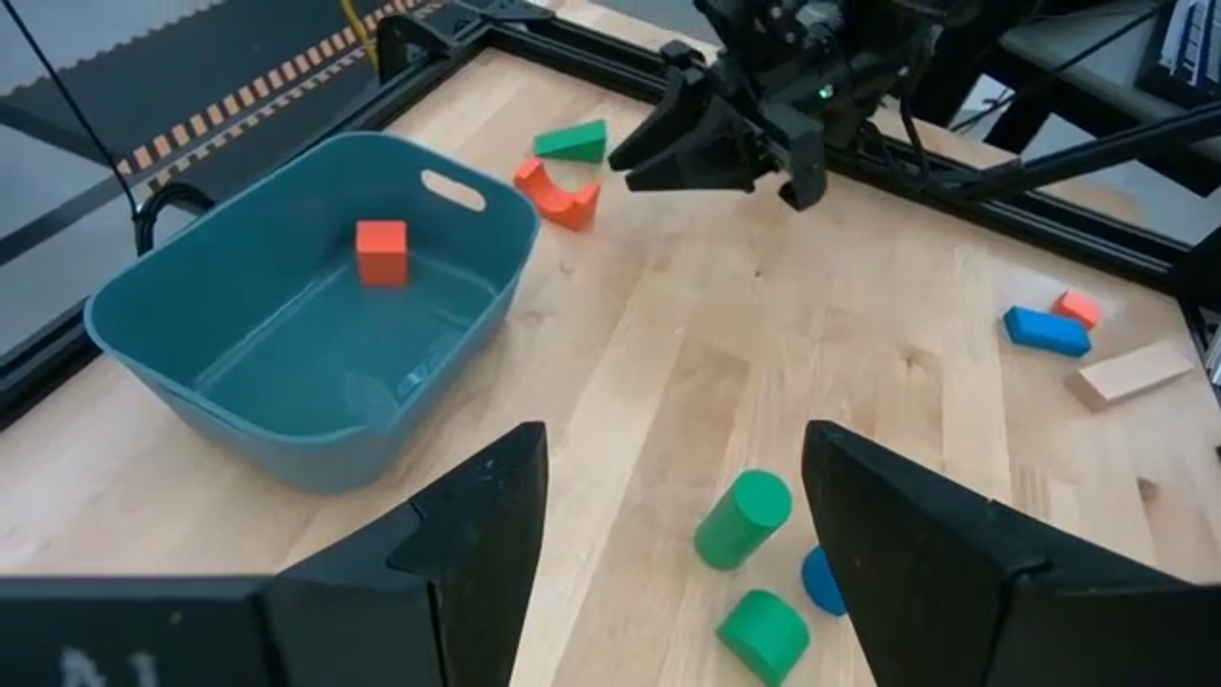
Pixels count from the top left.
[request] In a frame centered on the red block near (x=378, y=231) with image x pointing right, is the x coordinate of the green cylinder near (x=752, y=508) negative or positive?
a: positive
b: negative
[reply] a: positive
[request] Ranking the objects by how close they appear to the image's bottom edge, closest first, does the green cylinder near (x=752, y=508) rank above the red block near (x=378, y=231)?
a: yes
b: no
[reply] a: yes
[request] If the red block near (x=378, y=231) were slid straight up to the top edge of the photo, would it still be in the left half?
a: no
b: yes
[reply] b: yes
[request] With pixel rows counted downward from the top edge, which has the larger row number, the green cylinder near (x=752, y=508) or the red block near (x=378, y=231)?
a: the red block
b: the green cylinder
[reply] b: the green cylinder
